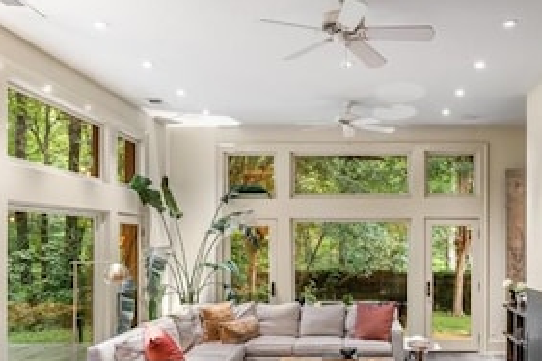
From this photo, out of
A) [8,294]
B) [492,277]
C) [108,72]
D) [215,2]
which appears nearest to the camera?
[215,2]

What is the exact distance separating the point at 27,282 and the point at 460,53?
181 inches

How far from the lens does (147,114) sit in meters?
8.38

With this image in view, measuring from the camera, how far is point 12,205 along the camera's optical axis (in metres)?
5.43

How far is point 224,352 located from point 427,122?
4352 mm

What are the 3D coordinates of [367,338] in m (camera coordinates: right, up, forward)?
(1.27, -2.06, 7.03)

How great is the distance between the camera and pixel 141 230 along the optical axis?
827 centimetres

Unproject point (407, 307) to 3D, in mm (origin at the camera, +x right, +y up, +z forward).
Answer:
(2133, -1973, 8342)

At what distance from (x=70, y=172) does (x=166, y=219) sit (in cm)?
257

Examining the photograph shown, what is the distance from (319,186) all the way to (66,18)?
187 inches

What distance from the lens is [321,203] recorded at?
868 centimetres

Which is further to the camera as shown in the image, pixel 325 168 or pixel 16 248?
pixel 325 168

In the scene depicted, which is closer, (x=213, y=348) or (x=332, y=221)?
(x=213, y=348)

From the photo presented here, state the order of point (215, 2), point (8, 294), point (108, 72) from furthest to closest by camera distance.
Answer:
point (108, 72) → point (8, 294) → point (215, 2)

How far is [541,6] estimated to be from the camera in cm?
407

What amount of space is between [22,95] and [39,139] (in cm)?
44

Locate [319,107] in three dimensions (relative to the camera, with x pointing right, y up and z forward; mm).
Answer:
(681, 944, 7549)

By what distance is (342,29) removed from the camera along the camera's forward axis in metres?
4.10

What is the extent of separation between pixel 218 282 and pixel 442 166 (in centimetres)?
390

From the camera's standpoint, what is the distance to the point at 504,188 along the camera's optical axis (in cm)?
820

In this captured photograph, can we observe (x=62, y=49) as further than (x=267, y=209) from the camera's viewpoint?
No

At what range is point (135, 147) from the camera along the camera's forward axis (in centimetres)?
829

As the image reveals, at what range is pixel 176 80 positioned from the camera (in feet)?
21.7
